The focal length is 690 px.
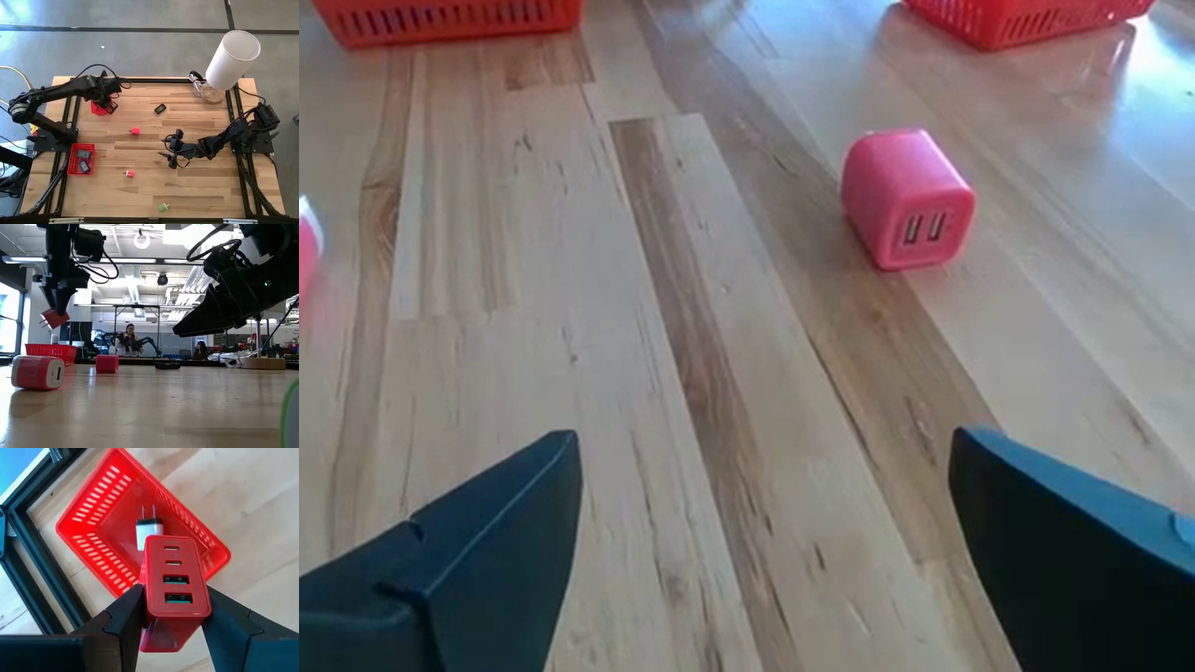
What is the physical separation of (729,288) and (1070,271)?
0.126 metres

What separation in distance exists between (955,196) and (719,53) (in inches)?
7.49

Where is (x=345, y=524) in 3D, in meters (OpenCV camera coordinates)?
(-0.103, 0.048, 0.170)

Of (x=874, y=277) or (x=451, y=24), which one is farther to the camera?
(x=451, y=24)

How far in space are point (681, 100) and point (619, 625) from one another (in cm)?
24.9

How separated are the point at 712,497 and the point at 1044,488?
112mm

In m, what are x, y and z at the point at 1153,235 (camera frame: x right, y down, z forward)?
(0.158, -0.039, 0.275)

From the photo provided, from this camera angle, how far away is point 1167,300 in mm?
248

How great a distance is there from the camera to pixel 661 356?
8.53 inches

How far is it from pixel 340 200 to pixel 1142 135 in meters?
0.354

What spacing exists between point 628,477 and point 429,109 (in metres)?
0.224

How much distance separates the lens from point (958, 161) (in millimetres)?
306

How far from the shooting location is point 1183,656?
6.4cm

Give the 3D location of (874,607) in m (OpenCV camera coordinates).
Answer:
(0.030, 0.064, 0.165)

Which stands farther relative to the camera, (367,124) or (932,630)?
(367,124)

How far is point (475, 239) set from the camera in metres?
0.251

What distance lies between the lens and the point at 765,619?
0.162 metres

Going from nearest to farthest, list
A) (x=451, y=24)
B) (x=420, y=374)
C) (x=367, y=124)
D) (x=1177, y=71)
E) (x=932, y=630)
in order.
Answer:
(x=932, y=630) < (x=420, y=374) < (x=367, y=124) < (x=451, y=24) < (x=1177, y=71)

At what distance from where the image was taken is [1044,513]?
3.29 inches

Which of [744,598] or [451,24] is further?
[451,24]

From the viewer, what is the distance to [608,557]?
169 mm

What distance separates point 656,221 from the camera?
0.863 ft

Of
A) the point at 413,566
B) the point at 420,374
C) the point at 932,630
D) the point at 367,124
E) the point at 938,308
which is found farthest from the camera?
the point at 367,124
